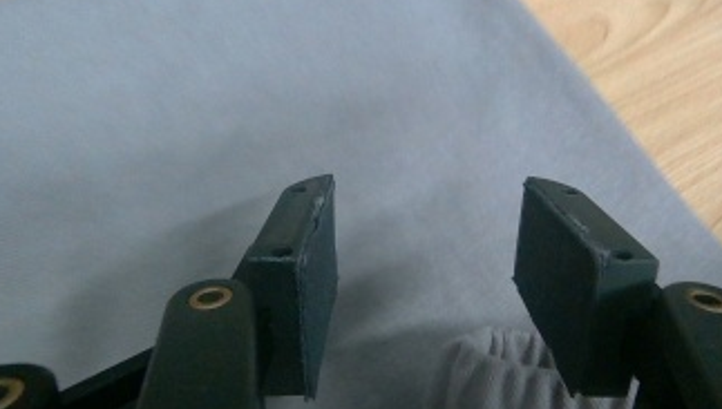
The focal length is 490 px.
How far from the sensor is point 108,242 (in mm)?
137

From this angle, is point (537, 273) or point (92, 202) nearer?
point (537, 273)

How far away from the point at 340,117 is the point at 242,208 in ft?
0.156

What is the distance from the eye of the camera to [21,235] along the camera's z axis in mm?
133

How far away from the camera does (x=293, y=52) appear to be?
0.579 feet

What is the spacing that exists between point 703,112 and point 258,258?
0.228 meters

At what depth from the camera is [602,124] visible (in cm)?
19.6

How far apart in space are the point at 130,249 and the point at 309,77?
8.2cm

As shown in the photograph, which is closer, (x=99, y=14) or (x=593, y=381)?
(x=593, y=381)

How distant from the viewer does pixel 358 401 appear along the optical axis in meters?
0.135

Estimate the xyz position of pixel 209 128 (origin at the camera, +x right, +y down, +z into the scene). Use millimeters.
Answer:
(-48, -24, 158)

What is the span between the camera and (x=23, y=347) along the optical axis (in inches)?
4.85

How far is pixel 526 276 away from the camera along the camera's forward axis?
0.091 metres

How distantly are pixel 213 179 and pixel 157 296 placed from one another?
0.038 meters

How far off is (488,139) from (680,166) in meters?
0.089

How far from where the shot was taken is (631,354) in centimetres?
6.9

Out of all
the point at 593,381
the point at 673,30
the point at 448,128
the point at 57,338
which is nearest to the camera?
the point at 593,381

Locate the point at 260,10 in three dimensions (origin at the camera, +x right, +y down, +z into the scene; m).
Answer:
(-0.037, -0.072, 0.181)

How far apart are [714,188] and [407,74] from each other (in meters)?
0.139

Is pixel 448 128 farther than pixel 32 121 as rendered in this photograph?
Yes

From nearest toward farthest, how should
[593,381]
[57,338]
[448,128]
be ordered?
[593,381], [57,338], [448,128]

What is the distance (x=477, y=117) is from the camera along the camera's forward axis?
0.183 meters

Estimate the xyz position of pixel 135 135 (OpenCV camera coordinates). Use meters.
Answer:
(-0.069, -0.021, 0.151)
